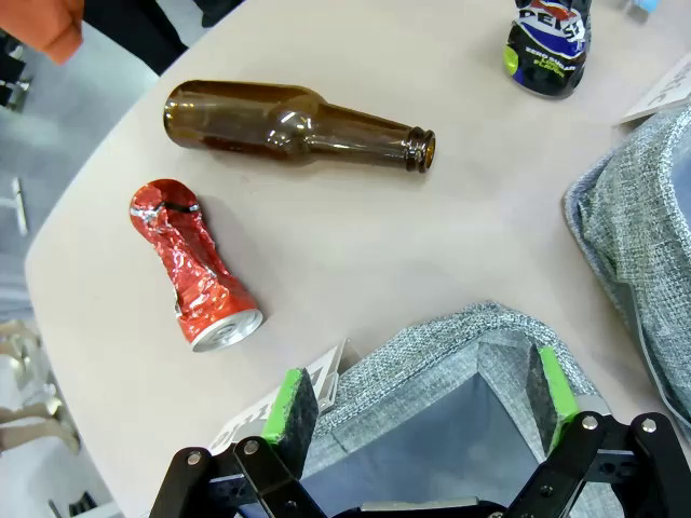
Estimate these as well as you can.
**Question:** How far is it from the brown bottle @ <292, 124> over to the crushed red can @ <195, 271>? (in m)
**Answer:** 0.110m

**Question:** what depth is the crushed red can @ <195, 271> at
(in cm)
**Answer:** 23.7cm

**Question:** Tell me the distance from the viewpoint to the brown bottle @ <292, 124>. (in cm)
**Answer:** 22.9cm

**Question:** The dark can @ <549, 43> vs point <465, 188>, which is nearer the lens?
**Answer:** The dark can @ <549, 43>

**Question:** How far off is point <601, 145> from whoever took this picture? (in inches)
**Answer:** 8.3in

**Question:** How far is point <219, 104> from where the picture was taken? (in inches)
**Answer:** 9.5in

